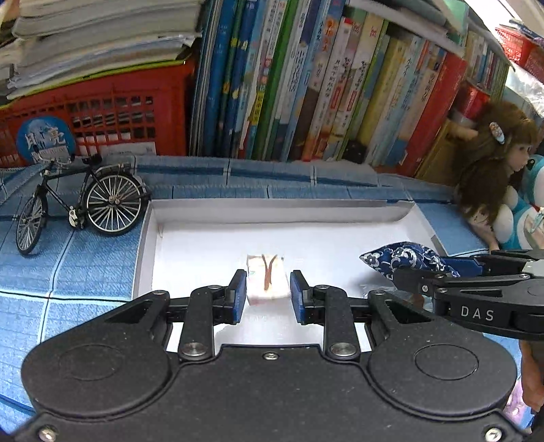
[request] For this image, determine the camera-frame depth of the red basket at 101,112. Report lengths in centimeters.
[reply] It's 20.4 centimeters away.
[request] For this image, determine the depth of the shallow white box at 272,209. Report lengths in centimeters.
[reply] It's 24.4 centimeters away.
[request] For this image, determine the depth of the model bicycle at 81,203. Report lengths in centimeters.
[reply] It's 20.7 centimeters away.
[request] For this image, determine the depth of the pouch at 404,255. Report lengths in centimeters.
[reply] It's 19.9 centimeters away.
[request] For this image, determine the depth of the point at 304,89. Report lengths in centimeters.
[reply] It's 28.0 centimeters away.
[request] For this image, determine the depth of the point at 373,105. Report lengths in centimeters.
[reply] It's 32.7 centimeters away.
